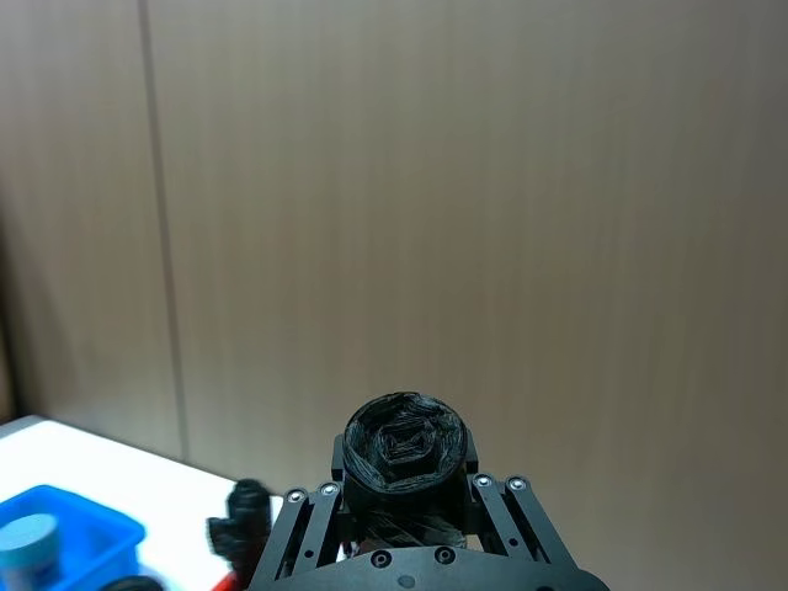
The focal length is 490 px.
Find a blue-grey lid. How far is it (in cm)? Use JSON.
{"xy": [28, 538], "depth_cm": 44.4}
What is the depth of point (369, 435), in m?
0.14
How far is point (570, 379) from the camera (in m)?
0.45
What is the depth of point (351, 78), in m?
0.49
